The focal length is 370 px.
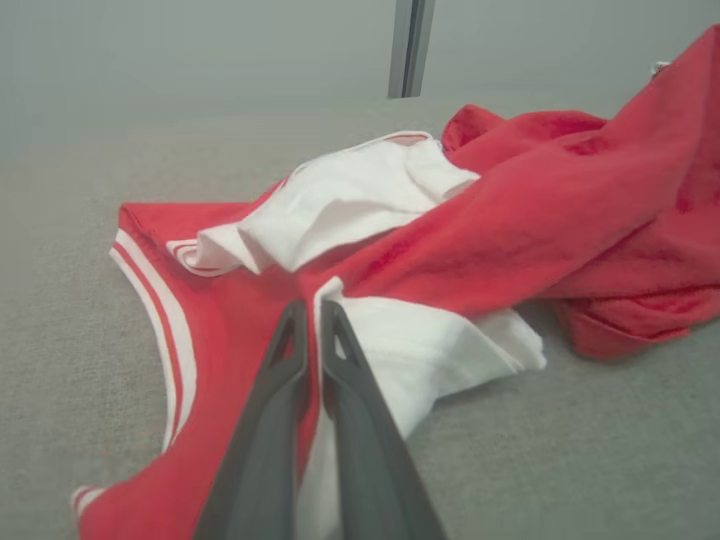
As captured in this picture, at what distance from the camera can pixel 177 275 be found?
0.590ft

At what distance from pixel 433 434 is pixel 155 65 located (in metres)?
0.701

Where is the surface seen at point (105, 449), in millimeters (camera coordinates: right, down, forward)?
(-99, 70, 128)

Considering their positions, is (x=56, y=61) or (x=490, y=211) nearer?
(x=490, y=211)

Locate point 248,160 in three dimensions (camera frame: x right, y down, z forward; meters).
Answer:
(-0.088, -0.087, 0.287)

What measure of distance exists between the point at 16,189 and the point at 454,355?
34.6 cm

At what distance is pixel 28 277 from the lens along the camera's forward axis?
0.613 ft

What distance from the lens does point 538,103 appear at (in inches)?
16.16

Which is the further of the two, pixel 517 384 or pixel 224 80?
pixel 224 80

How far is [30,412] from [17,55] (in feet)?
2.234

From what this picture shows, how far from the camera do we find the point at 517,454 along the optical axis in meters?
0.141

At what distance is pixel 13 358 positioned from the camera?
151 millimetres

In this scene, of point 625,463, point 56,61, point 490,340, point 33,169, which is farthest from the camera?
point 56,61

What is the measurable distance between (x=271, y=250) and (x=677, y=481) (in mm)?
176

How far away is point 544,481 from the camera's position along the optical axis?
0.136 metres

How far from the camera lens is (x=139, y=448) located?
13.0 centimetres

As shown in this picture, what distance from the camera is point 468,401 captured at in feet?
0.507
